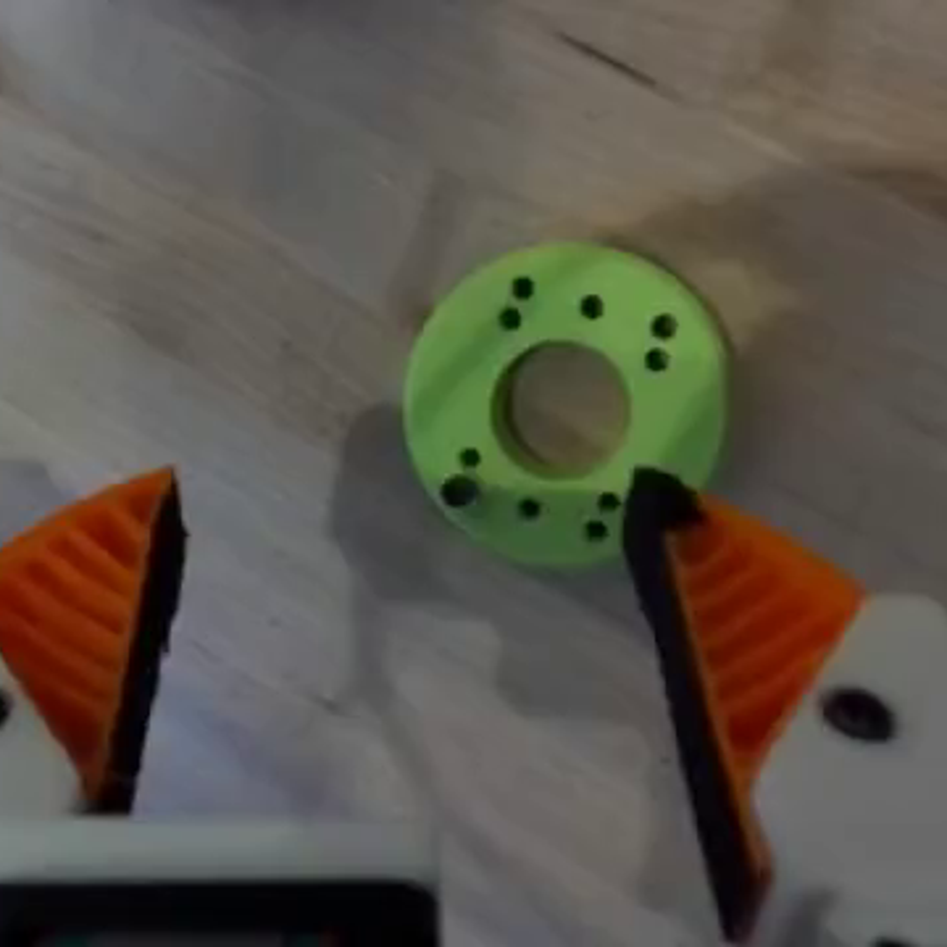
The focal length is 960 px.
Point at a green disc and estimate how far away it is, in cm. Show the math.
Pixel: (577, 293)
Edges: (565, 245), (565, 566)
Size in pixels = 566 − 245 = 321 px
Physical size ≈ 8.6 cm
Depth = focal length × physical size ÷ size in pixels = 960 × 8.6 ÷ 321 = 25.7 cm
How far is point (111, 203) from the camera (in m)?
0.31
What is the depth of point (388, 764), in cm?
31.4
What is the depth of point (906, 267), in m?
0.24
